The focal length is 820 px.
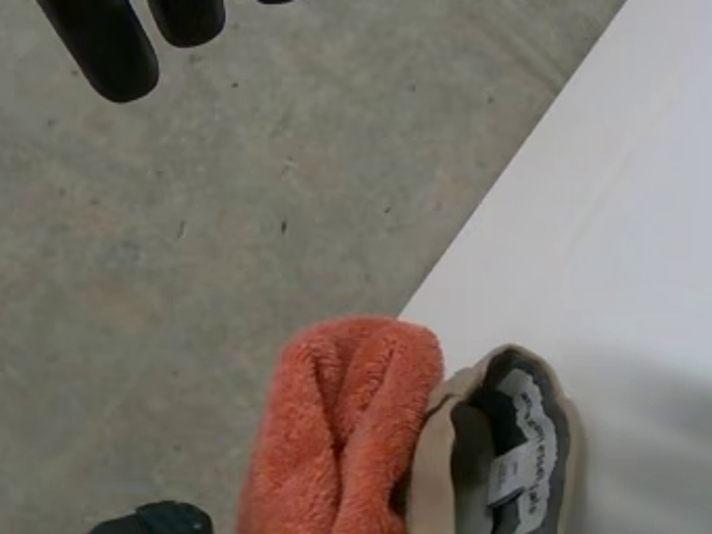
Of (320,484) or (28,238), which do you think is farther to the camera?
(28,238)

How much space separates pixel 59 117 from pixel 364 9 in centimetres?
20.6

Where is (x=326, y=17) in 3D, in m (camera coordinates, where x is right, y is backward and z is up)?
(-0.019, -0.541, 0.165)

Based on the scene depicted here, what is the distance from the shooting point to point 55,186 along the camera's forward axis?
505mm

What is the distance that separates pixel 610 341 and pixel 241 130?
303mm

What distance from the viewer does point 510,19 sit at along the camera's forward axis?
22.67 inches

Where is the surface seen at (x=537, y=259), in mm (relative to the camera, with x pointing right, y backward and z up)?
(94, -417, 4)

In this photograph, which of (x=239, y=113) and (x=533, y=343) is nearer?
(x=533, y=343)

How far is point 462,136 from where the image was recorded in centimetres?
57.3

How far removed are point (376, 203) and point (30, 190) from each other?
0.216m

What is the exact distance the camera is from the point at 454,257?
53.3cm

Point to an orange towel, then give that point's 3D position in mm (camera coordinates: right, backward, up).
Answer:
(343, 507), at (-4, -286, -83)

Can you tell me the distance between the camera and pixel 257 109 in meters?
0.533

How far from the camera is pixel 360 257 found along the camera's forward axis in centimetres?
56.0

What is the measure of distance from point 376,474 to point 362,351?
0.056 m

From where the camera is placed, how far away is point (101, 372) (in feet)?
1.705

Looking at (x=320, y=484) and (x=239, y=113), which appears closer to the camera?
(x=320, y=484)

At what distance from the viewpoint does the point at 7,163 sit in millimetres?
498

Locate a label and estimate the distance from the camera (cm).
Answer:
[531,457], 29.1 cm
